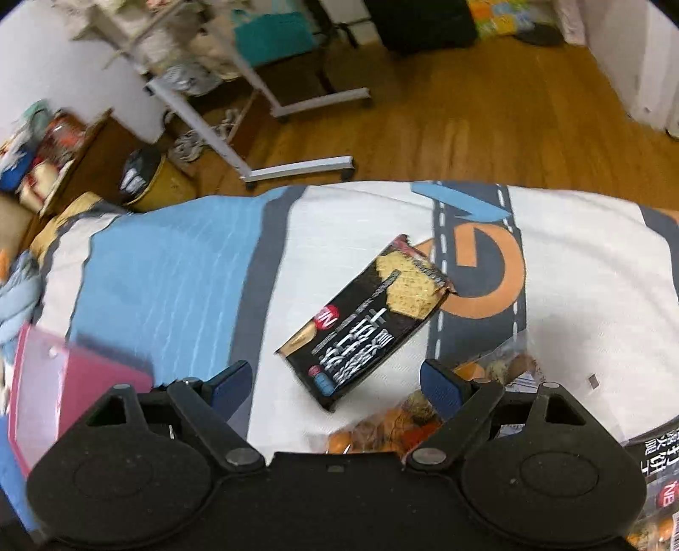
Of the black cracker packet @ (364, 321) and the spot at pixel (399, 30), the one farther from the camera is the spot at pixel (399, 30).
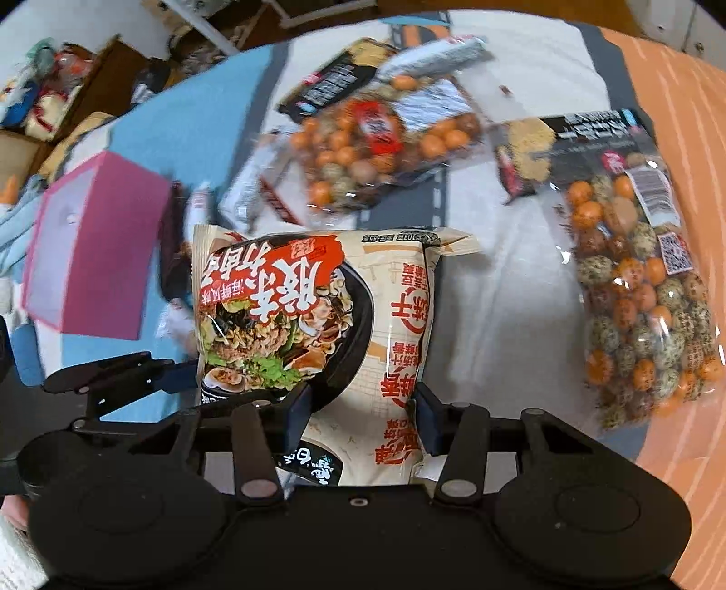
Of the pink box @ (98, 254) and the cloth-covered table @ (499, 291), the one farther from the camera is the pink box.
